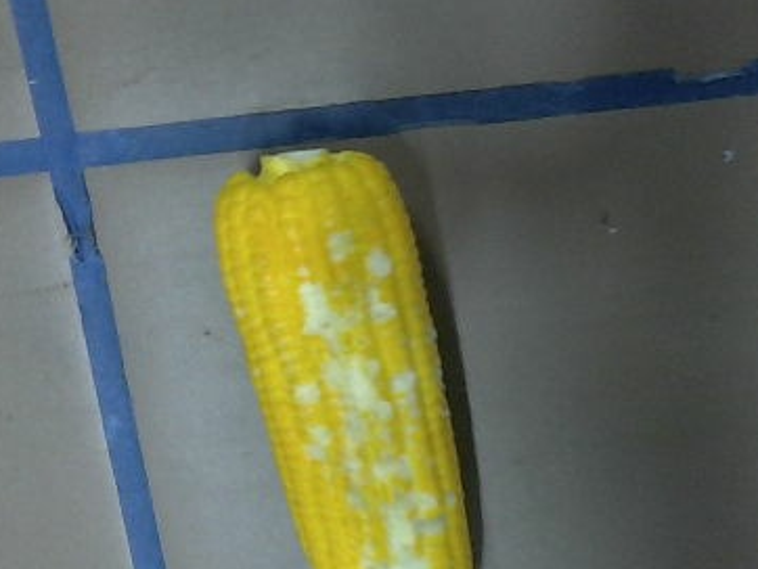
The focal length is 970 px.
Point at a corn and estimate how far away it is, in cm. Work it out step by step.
Location: (321, 272)
Edges: (278, 469), (450, 431)
Apparent size = sqrt((450 - 278)^2 + (469 - 431)^2) = 176 px
Real size: about 4.6 cm
Depth = focal length * real size / apparent size = 970 * 4.6 / 176 = 25.4 cm
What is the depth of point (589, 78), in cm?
27.2
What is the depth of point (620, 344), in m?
0.29
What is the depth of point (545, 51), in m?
0.27
